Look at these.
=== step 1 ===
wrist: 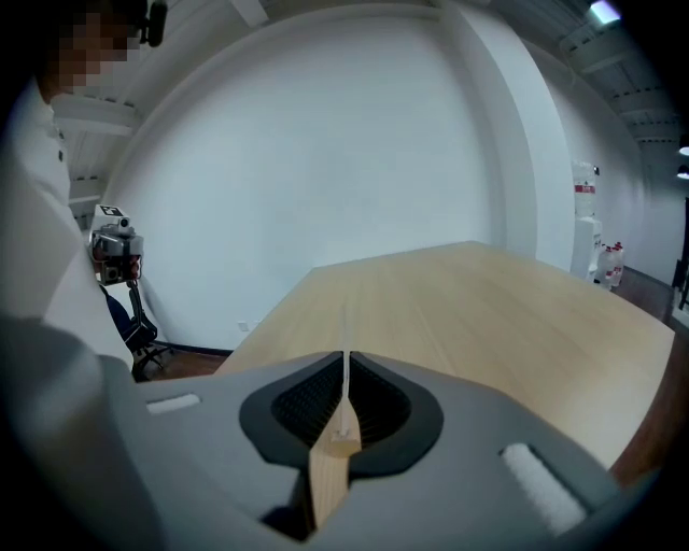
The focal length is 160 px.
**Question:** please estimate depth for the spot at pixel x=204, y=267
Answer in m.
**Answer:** It's 1.07 m away.

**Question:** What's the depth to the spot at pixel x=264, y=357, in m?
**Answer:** I'd say 0.31 m.

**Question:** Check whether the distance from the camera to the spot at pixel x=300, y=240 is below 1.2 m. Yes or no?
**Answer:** yes

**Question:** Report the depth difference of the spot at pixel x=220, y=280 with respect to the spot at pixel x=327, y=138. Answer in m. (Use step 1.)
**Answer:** The spot at pixel x=220, y=280 is 0.35 m farther back.

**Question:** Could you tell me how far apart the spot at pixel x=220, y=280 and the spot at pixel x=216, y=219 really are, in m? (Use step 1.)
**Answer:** Looks like 0.47 m.

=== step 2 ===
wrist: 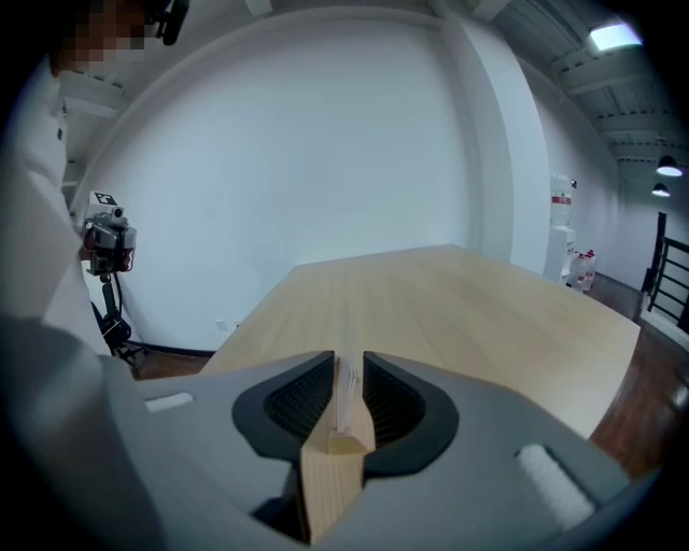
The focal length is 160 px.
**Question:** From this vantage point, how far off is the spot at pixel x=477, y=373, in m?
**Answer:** Somewhere near 0.18 m.

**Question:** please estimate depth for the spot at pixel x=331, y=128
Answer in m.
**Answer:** It's 0.72 m away.

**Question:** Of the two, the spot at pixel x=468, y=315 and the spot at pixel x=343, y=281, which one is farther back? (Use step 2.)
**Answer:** It would be the spot at pixel x=343, y=281.

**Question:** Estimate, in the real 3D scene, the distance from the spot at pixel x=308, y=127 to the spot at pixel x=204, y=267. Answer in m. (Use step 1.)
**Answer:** Straight line: 1.26 m.

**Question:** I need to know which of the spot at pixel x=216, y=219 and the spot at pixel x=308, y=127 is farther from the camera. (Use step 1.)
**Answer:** The spot at pixel x=216, y=219 is the more distant one.

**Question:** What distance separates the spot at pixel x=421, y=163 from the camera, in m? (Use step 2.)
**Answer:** The depth is 0.80 m.

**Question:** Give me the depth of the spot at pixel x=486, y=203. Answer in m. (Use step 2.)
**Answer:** Estimated at 0.86 m.

